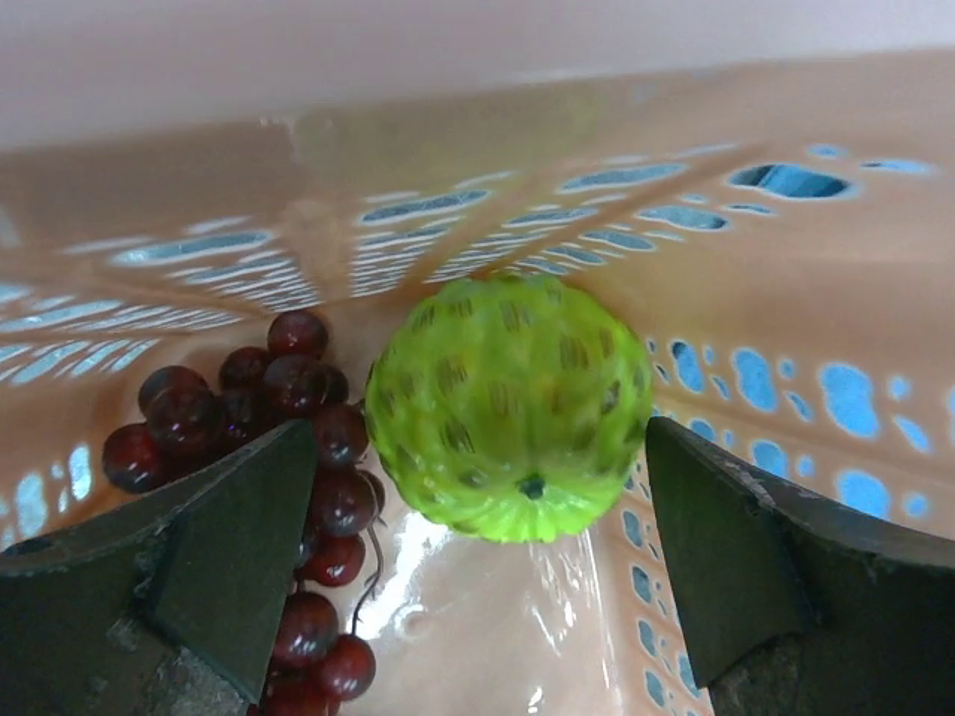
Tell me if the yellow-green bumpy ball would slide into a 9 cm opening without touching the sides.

yes

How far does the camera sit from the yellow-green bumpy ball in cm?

Close to 12.5 cm.

